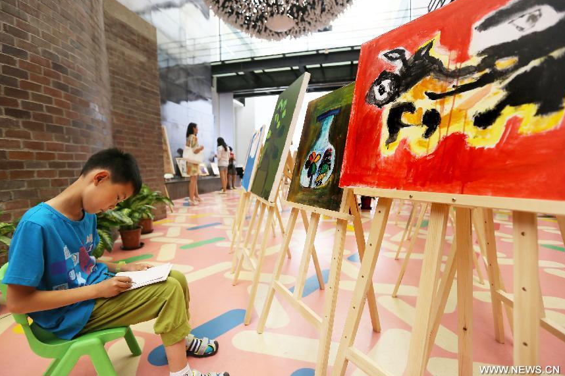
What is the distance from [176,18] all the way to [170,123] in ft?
8.28

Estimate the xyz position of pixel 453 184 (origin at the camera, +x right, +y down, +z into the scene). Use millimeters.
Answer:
(431, -9, 657)

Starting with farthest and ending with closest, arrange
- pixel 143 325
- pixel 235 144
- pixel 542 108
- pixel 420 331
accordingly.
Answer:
pixel 235 144
pixel 143 325
pixel 420 331
pixel 542 108

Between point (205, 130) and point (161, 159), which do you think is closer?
point (161, 159)

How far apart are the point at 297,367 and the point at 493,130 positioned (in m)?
1.13

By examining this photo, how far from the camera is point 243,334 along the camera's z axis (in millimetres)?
1364

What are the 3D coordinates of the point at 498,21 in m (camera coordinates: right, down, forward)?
(0.53, -0.41, 0.63)

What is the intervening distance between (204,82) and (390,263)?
750 centimetres

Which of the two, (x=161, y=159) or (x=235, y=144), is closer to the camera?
(x=161, y=159)

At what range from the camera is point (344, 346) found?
873mm

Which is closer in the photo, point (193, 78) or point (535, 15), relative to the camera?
point (535, 15)

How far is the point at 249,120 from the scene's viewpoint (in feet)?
41.3

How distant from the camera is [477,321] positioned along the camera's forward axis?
142cm

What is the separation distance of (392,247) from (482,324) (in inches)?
50.8

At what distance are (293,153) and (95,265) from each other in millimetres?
3210

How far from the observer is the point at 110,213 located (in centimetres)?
245

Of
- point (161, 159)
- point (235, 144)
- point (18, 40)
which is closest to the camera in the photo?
point (18, 40)

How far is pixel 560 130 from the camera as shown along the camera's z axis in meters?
0.50

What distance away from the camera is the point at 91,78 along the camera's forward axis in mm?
2598

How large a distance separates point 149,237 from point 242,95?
9088 millimetres

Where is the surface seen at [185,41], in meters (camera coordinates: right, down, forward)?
(-2.52, -3.83, 6.85)

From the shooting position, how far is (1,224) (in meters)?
1.64

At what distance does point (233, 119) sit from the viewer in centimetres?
1061
